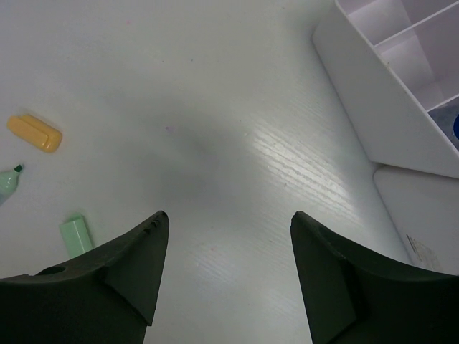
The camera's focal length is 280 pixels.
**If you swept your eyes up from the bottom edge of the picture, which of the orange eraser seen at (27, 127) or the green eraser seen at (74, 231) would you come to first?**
The green eraser.

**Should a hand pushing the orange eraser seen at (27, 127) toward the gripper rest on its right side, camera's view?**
No.

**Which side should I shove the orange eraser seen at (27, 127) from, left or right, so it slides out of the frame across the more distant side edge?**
Left.

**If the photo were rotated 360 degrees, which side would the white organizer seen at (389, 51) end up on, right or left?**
Right.

